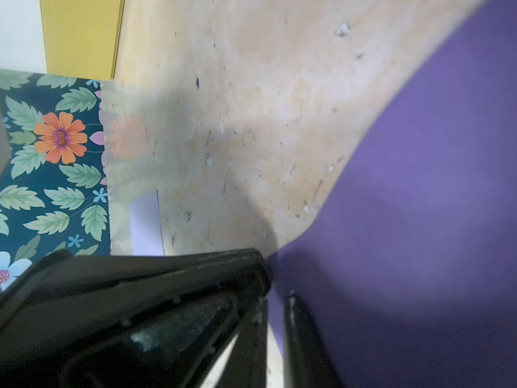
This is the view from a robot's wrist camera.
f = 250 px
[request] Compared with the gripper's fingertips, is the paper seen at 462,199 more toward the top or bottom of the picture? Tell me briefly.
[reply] The paper seen at 462,199 is nearer the top of the picture than the gripper's fingertips.
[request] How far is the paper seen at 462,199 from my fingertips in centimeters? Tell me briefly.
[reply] The distance from the fingertips to the paper seen at 462,199 is 7.3 cm.
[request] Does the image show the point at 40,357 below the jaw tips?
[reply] Yes.
